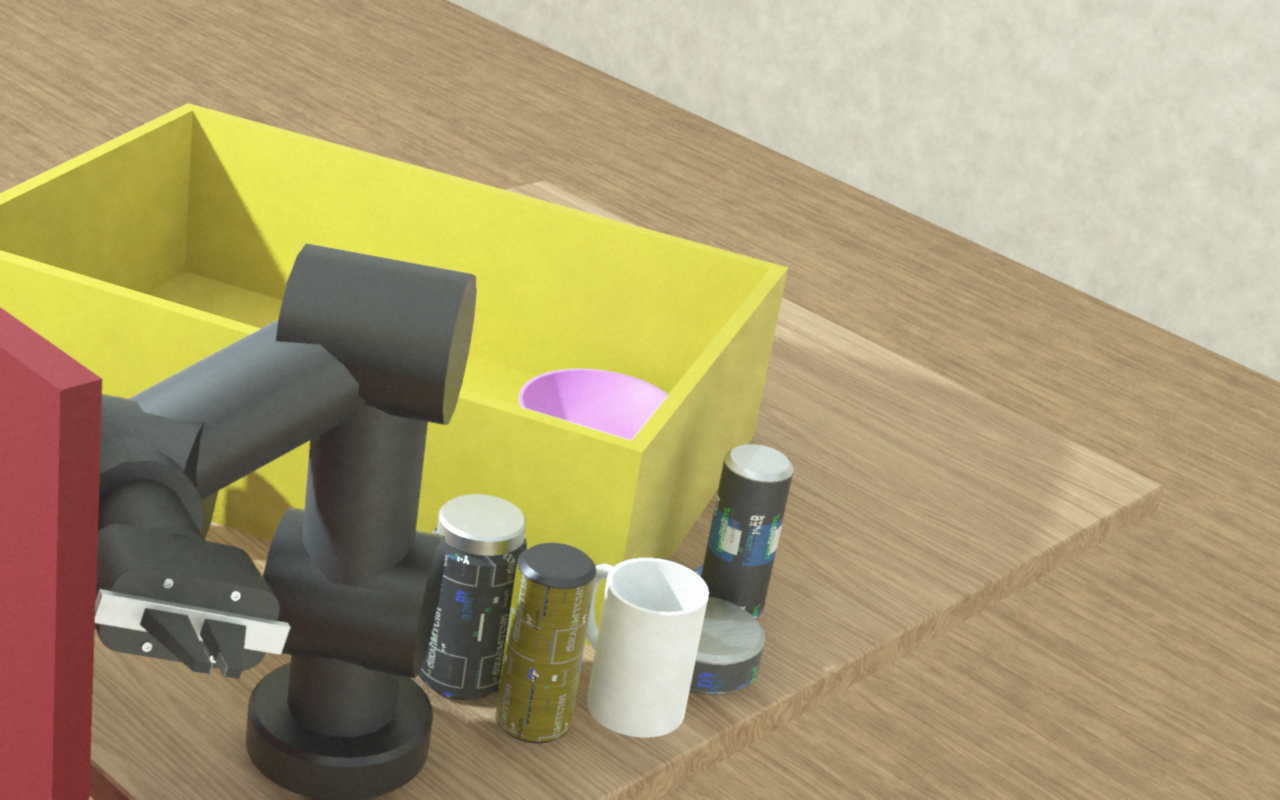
Q: Does the can at (x=746, y=525) measure less than 2.4cm from side to side?
A: no
Q: how long is the can at (x=746, y=525)
A: Probably 12cm.
Q: what's the real distance the can at (x=746, y=525) to the mug at (x=645, y=645)
A: I get 17cm.
